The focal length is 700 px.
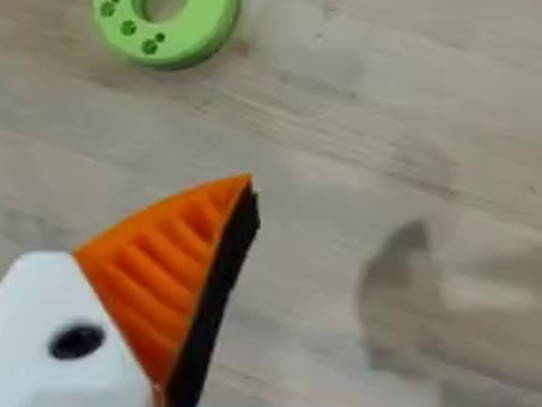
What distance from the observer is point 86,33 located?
0.483 meters

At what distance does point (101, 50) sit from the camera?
1.573 feet

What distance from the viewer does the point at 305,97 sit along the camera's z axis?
1.440ft

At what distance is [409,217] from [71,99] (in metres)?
0.235

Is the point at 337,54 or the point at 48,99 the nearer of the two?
the point at 337,54

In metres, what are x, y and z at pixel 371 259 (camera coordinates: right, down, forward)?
(0.061, 0.034, 0.420)

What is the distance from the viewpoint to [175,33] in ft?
1.457

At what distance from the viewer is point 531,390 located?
389 mm

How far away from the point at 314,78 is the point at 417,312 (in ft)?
0.519

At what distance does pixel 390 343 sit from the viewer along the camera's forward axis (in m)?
0.413

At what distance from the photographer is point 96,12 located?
460mm

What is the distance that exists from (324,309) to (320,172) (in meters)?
0.083

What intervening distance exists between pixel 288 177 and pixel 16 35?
21.3 centimetres

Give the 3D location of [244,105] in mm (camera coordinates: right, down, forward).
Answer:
(-16, -63, 449)

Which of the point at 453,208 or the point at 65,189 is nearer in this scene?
the point at 453,208

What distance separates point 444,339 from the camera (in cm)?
40.4

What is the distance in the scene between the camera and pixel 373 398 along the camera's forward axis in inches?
16.26

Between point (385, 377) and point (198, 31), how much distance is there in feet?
0.784

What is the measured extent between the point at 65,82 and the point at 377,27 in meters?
0.209

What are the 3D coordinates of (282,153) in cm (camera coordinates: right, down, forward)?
(0.8, -3.2, 44.0)

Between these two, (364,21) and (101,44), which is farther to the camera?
(101,44)
